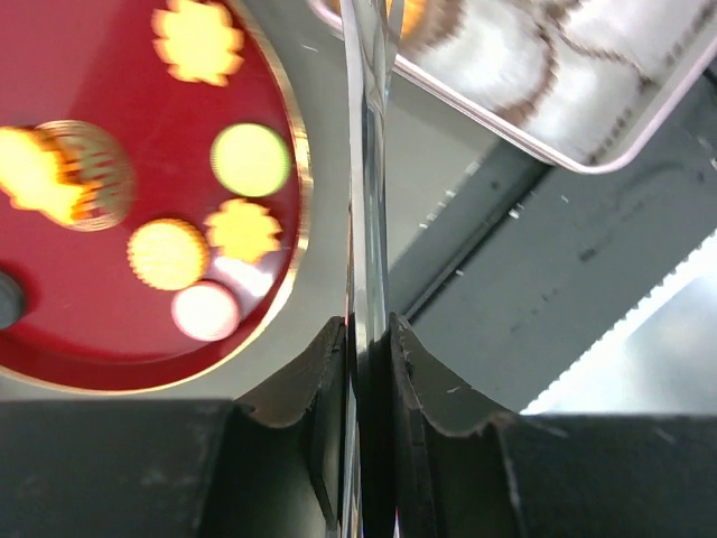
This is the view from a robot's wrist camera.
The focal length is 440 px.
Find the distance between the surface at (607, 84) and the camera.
24.3 centimetres
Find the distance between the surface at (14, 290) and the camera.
29.9 centimetres
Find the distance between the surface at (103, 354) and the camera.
32.8 centimetres
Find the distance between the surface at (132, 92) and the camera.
26.0 centimetres
